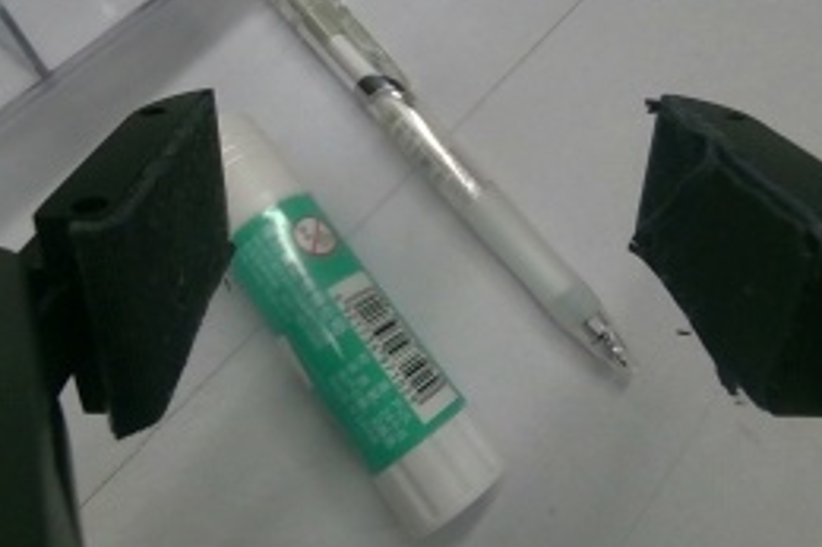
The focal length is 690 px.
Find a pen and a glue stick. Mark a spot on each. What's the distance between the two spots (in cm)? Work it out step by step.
Pen: pixel (447, 165), depth ~ 17.5 cm
Glue stick: pixel (352, 333), depth ~ 13.7 cm
Gap in the image plane ~ 4.2 cm
Depth gap = 17.5 - 13.7 = 3.8 cm
Straight-line distance = sqrt(gap in the image plane**2 + depth gap**2) = sqrt(4.2**2 + 3.8**2) = 5.7 cm
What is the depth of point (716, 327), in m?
0.094
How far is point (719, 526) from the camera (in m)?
0.152
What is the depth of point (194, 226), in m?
0.101
